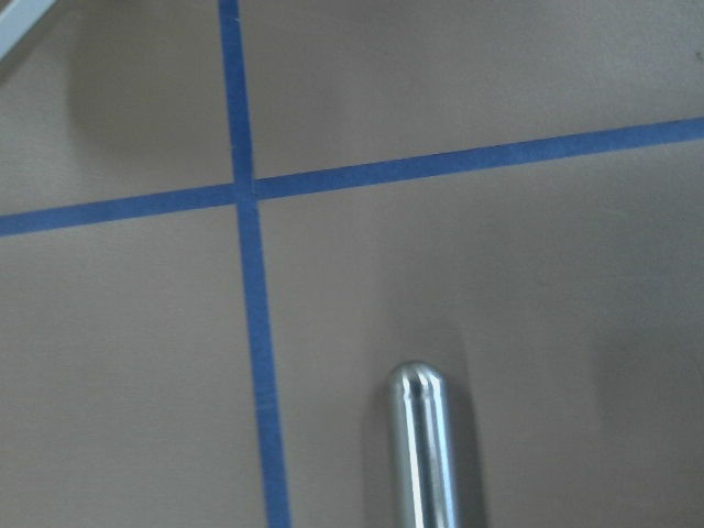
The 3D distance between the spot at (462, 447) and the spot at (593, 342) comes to 0.068 meters.
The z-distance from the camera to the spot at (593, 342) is 0.207 meters.
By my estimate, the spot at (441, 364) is 0.210 meters from the camera.
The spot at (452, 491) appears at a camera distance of 0.198 meters.
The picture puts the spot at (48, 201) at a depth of 0.234 meters.
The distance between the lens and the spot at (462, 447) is 0.204 meters.
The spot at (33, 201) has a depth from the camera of 0.235 meters.
